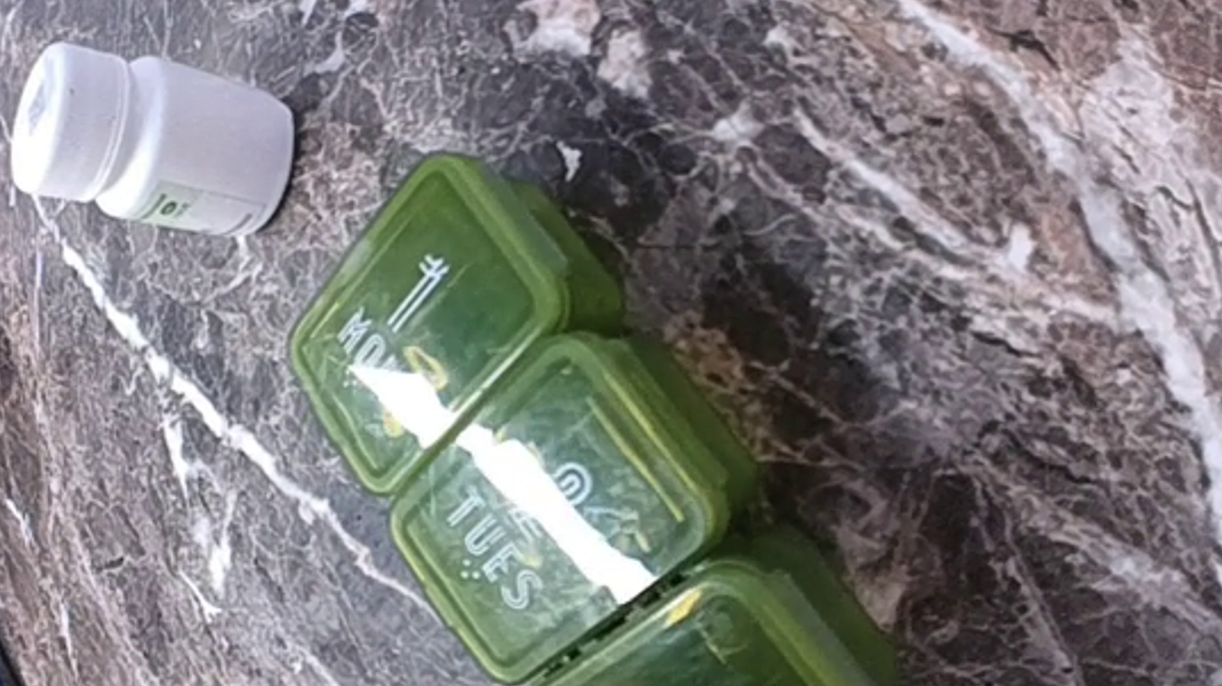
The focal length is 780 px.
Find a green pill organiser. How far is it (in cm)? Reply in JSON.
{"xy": [598, 475], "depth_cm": 8.1}
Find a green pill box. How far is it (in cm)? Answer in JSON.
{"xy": [470, 270], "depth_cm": 8.7}
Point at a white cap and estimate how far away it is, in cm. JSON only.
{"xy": [76, 94], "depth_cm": 9.0}
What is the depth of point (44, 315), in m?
0.188
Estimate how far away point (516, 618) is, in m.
0.087
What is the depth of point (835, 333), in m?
0.096
